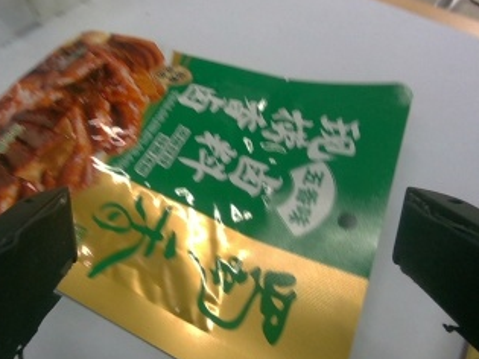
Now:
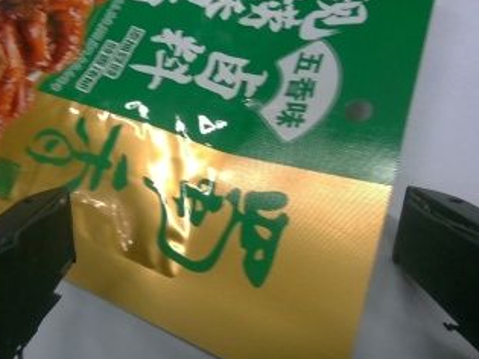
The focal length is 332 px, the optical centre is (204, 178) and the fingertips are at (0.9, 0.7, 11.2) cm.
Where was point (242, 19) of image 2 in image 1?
[265, 133]
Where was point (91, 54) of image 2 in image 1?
[147, 143]
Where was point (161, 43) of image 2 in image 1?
[204, 143]
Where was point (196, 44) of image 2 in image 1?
[230, 149]
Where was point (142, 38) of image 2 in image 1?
[188, 137]
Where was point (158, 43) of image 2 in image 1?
[201, 143]
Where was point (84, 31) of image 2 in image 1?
[141, 123]
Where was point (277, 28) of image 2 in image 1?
[291, 145]
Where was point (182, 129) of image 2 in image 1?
[219, 216]
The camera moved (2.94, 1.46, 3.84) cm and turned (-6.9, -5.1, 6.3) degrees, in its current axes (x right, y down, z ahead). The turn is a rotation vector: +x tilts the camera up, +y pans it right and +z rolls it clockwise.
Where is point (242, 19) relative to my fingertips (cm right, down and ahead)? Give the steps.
In image 1: (265, 133)
Lens distortion: small
With the camera's turn undone = (265, 133) rotated by (6.9, 5.1, -6.3) degrees = (290, 82)
Disparity in y = 82 - 19 = 63 px
Pixels from centre = 82 - 178 = -96 px
Depth = (focal length · move down - pixels from centre · move ahead) / disparity = (332 · 1.46 - (-96) · 3.84) / 63 = (484.72 - (-368.64)) / 63 = 853.36 / 63 = 13.5 cm
Right of the camera = (x - centre x) · depth / focal length = (242 - 204) · 13.5 / 332 = 1.5 cm
Down from the camera = (y - centre y) · depth / focal length = (19 - 178) · 13.5 / 332 = -6.5 cm
From the fingertips = (right, down, depth) - fingertips = (1.5, -6.5, 13.5) - (0.9, 0.7, 11.2) = (0.6, -7.2, 2.3) cm
Between the fingers? no
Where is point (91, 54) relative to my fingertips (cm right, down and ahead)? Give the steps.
In image 1: (147, 143)
Lens distortion: small
With the camera's turn undone = (147, 143) rotated by (6.9, 5.1, -6.3) degrees = (171, 108)
Disparity in x = 171 - 91 = 80 px
Pixels from centre = 171 - 204 = -33 px
Depth = (focal length · move right - pixels from centre · move ahead) / disparity = (332 · 2.94 - (-33) · 3.84) / 80 = (976.08 - (-126.72)) / 80 = 1102.8 / 80 = 13.8 cm
Right of the camera = (x - centre x) · depth / focal length = (91 - 204) · 13.8 / 332 = -4.7 cm
Down from the camera = (y - centre y) · depth / focal length = (54 - 178) · 13.8 / 332 = -5.2 cm
From the fingertips = (right, down, depth) - fingertips = (-4.7, -5.2, 13.8) - (0.9, 0.7, 11.2) = (-5.6, -5.9, 2.6) cm
Between the fingers? no
